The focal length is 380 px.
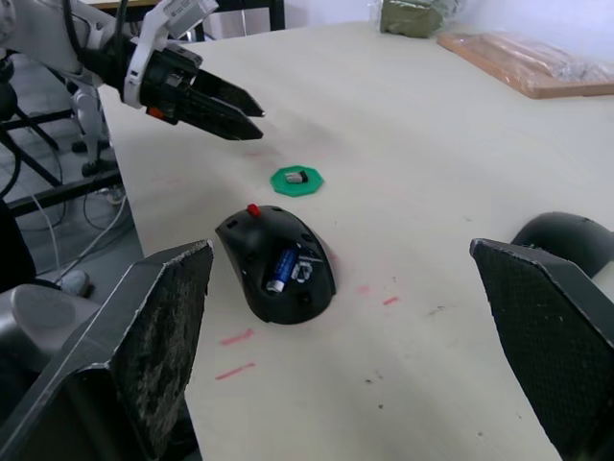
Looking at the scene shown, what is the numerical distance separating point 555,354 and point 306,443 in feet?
0.45

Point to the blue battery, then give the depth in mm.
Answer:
[280, 268], 233 mm

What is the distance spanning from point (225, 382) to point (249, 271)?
2.57 inches

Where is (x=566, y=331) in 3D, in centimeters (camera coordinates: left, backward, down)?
(-4.7, -6.6, 1.9)

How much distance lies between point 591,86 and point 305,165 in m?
0.42

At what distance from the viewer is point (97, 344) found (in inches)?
2.24

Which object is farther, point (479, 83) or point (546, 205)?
point (479, 83)

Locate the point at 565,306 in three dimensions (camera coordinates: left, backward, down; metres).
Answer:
(-0.047, -0.066, 0.015)

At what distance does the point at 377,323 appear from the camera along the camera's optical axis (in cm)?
22.4

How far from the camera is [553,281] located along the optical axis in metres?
0.07

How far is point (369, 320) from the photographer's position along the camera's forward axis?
22.6 cm

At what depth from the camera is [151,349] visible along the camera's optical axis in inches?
2.55

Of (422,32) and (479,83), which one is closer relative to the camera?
(479,83)

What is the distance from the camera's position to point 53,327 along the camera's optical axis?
0.38m

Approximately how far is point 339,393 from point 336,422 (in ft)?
0.05

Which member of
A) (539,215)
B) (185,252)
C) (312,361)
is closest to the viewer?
(185,252)

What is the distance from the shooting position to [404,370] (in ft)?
0.66

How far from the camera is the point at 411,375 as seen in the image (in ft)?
0.65
